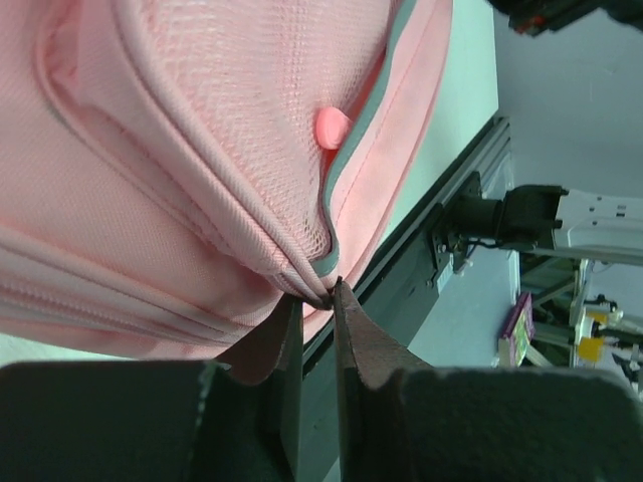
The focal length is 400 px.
Q: How much distance separates the camera from the spot at pixel (282, 301)?
A: By my estimate, the spot at pixel (282, 301) is 4.8 in from the camera.
Q: At what distance from the camera does the spot at pixel (191, 331) appear?
A: The spot at pixel (191, 331) is at a depth of 5.3 in.
Q: Distance of the spot at pixel (611, 201) from the lens?
A: The estimated depth of the spot at pixel (611, 201) from the camera is 19.2 in.
Q: How much more remote from the camera is the spot at pixel (586, 105) than the spot at pixel (634, 398)?
A: The range offset of the spot at pixel (586, 105) beyond the spot at pixel (634, 398) is 25.6 in.
Q: Looking at this photo, what's the depth of the spot at pixel (605, 44)?
A: The estimated depth of the spot at pixel (605, 44) from the camera is 24.1 in.
